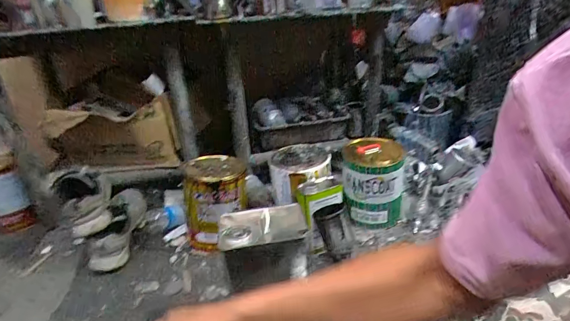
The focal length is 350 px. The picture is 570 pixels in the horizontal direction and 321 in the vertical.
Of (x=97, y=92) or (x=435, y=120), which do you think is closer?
(x=97, y=92)

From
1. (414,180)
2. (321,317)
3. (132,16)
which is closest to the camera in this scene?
(321,317)

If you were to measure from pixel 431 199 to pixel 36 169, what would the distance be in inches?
45.36

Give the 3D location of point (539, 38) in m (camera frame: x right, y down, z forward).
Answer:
(0.740, -0.356, 1.027)

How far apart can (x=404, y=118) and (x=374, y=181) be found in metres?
0.41

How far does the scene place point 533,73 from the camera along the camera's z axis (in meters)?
0.22

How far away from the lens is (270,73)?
107.3 centimetres

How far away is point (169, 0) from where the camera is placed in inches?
35.36

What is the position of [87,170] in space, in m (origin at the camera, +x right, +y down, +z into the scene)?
(-0.505, 0.027, 0.905)

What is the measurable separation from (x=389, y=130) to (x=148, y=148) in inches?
30.88

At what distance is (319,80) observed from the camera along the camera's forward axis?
1279 millimetres

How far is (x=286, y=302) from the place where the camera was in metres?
0.37

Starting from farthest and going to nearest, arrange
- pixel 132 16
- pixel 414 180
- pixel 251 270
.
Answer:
pixel 414 180 > pixel 132 16 > pixel 251 270

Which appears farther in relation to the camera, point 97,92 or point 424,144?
point 424,144

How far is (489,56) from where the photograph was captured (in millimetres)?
1100

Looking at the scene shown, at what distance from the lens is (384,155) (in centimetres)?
90.3

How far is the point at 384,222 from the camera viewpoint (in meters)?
0.96

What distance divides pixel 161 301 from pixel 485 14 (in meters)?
1.16

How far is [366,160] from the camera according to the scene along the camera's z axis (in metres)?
0.90

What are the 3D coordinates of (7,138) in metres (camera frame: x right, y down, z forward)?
(-0.775, -0.061, 0.986)

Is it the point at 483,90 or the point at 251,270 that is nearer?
the point at 251,270

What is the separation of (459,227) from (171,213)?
0.88 m

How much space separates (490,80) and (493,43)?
4.81 inches
